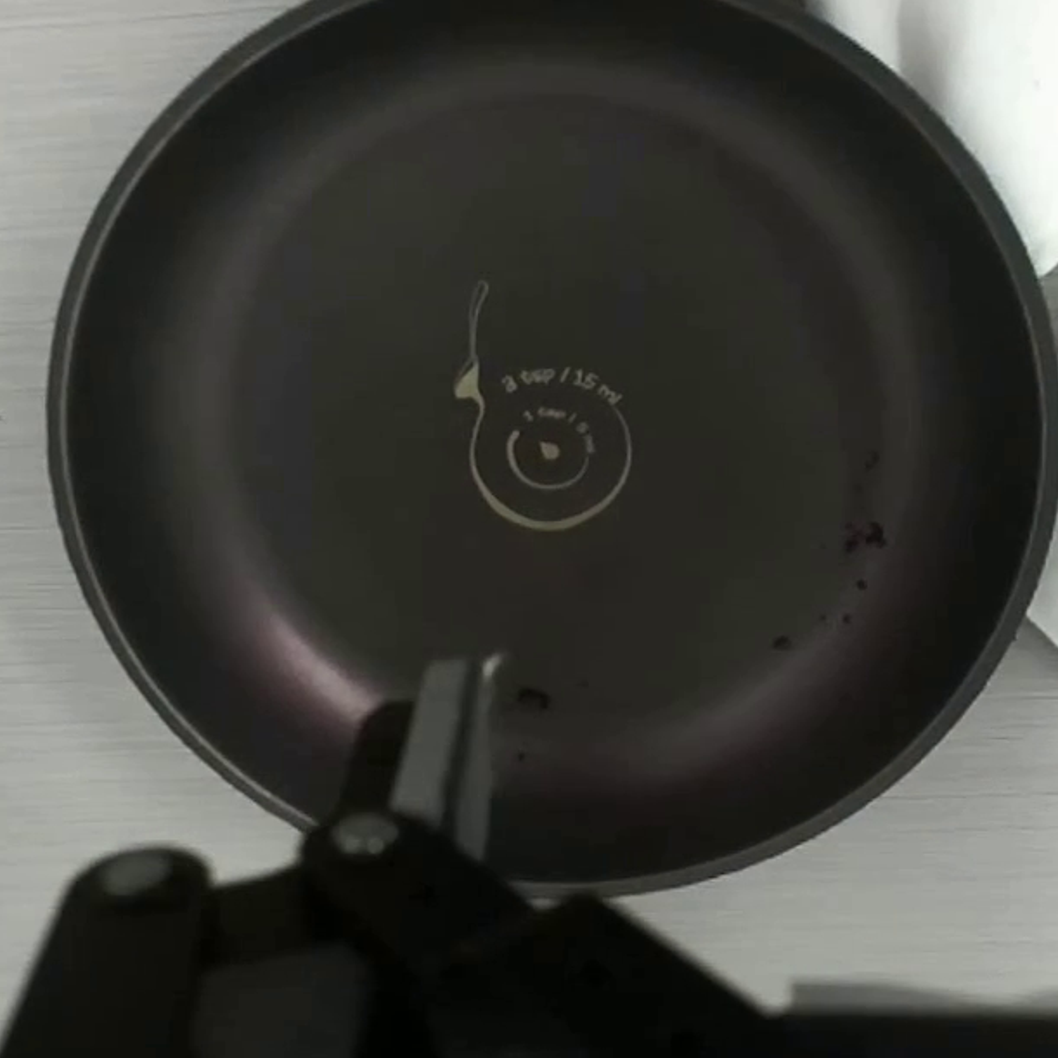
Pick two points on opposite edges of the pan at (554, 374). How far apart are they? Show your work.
Real size ≈ 31.1 cm
Edges: (70, 280), (1044, 546)
Apparent size = √((1044 - 70)² + (546 - 280)²) = 1010 px
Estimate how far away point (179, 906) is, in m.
0.102
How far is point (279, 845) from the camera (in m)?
0.529
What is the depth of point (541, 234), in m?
0.418
